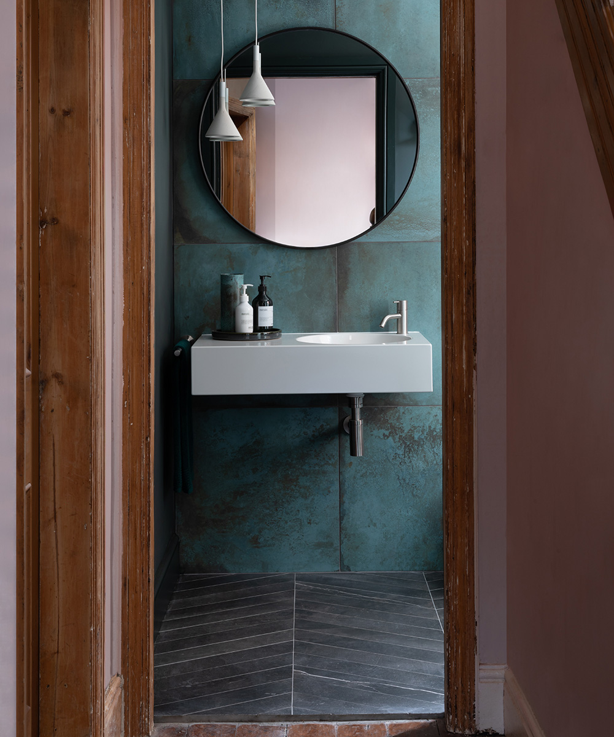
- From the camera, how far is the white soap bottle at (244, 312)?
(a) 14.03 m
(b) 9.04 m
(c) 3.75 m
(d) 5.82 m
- (c)
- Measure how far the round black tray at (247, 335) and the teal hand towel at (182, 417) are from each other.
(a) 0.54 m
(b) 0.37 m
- (b)
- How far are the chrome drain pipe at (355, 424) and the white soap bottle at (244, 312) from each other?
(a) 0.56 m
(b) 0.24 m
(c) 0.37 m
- (a)
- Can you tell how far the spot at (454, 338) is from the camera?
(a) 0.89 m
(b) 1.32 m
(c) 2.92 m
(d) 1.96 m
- (c)
